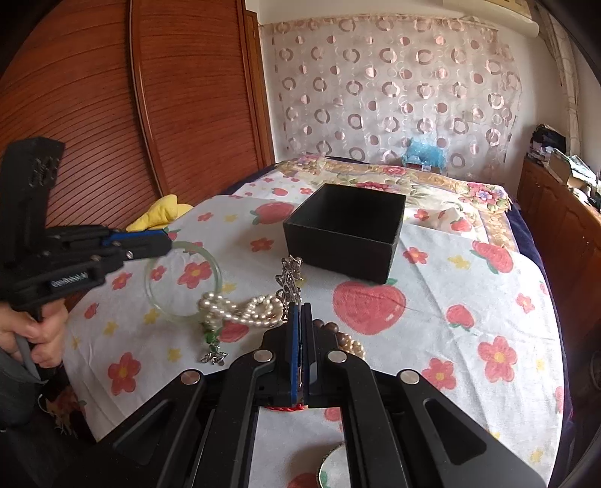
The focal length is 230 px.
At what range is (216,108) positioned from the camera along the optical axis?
950 millimetres

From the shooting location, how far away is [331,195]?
347 millimetres

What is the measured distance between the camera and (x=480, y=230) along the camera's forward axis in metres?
0.750

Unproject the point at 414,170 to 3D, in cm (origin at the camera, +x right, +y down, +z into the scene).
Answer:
(69.2, -49.7, 120.6)

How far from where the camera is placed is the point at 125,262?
34.3 centimetres

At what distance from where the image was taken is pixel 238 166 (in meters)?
1.224

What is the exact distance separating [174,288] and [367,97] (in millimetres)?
2053

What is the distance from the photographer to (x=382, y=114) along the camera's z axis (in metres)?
1.641

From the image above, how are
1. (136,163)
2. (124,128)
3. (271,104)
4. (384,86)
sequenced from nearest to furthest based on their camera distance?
(124,128), (136,163), (384,86), (271,104)

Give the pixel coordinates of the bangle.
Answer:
(184, 282)

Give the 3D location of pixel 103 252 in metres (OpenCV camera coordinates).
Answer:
(-0.127, 0.000, 0.110)

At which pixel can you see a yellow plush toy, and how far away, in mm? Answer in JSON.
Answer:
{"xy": [161, 214], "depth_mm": 602}

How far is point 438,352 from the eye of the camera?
172 millimetres

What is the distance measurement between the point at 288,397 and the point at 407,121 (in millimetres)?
2133

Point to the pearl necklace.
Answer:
[240, 312]

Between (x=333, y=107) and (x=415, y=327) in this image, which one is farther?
(x=333, y=107)

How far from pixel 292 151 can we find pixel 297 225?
2240 mm

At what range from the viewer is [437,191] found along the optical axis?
3.377ft

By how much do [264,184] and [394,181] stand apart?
70.2cm

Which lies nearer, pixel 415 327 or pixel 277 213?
pixel 415 327

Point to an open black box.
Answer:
(345, 233)

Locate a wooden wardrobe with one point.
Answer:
(112,131)
